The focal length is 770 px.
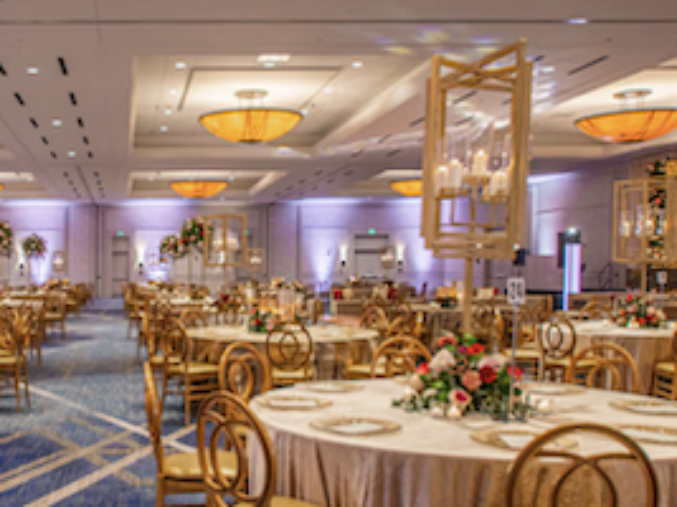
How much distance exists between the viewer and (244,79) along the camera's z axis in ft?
36.3

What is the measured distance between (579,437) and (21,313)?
274 inches

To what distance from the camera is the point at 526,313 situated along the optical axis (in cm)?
1089

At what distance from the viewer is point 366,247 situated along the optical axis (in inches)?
1093

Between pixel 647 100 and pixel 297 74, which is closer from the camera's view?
pixel 297 74

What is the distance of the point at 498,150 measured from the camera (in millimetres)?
4079

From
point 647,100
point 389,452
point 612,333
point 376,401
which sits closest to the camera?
point 389,452

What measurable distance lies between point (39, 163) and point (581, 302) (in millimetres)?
11853

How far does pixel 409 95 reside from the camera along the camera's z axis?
416 inches

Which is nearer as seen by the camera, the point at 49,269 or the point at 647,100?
the point at 647,100

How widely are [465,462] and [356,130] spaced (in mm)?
10873

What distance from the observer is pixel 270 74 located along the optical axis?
10.9m

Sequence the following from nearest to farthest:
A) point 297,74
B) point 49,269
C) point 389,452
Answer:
point 389,452, point 297,74, point 49,269

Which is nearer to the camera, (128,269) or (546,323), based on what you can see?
(546,323)

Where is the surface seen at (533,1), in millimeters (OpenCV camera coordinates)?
(1629, -2160, 7121)

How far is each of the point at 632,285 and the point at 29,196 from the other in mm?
17755

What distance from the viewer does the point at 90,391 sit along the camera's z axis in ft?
27.6

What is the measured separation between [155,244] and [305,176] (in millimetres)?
9246

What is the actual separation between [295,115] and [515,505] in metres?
9.02

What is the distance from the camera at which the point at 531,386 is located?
160 inches

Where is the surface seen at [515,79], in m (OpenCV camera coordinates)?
(0.81, -0.81, 3.88)

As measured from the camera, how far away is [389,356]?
5335mm

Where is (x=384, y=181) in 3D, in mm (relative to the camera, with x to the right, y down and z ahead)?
(1213, -2086, 23252)
